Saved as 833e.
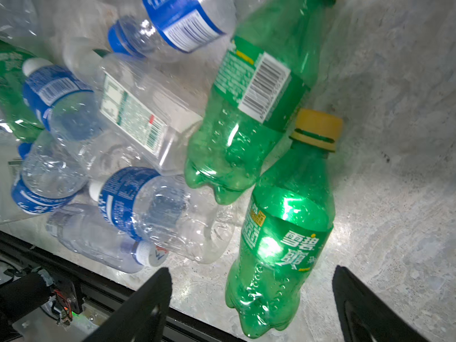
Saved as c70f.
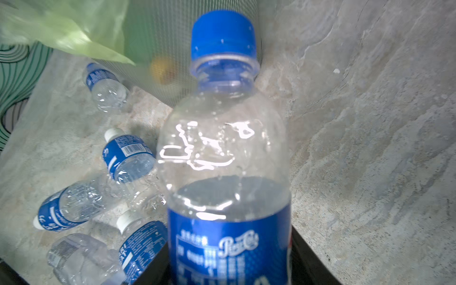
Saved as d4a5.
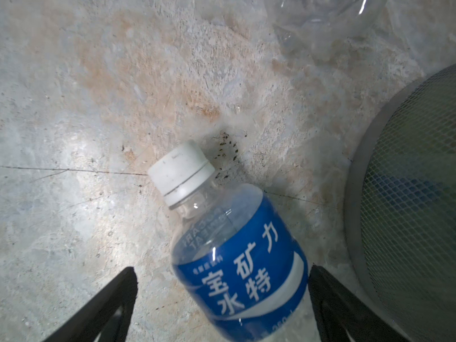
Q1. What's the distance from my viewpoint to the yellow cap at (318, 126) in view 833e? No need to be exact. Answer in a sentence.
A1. The yellow cap at (318, 126) in view 833e lies at roughly 110 mm from the camera.

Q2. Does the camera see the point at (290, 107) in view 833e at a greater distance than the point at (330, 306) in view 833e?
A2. no

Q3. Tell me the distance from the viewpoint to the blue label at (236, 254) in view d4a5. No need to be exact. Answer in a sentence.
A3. The distance from the camera to the blue label at (236, 254) in view d4a5 is 78 mm.

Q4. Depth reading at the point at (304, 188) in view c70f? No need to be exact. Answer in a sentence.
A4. Relative to the camera, the point at (304, 188) in view c70f sits at a depth of 215 mm.

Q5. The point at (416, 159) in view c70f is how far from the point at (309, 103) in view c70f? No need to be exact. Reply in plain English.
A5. Straight-line distance, the point at (309, 103) in view c70f to the point at (416, 159) in view c70f: 136 mm.

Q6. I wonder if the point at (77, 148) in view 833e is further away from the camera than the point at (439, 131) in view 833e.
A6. yes

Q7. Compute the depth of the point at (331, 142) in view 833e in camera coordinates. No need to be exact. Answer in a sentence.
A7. The distance between the lens and the point at (331, 142) in view 833e is 113 mm.

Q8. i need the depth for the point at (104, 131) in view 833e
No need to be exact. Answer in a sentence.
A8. The point at (104, 131) in view 833e appears at a camera distance of 194 mm.

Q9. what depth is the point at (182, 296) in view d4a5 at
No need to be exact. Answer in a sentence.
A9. The depth of the point at (182, 296) in view d4a5 is 143 mm.

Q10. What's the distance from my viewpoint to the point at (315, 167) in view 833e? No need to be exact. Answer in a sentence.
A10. Along the camera's viewing axis, the point at (315, 167) in view 833e is 118 mm out.

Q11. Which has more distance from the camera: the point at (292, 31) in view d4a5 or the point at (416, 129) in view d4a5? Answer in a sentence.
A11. Of the point at (416, 129) in view d4a5 and the point at (292, 31) in view d4a5, the one sitting further away is the point at (292, 31) in view d4a5.

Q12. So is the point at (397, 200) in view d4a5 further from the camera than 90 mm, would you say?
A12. yes

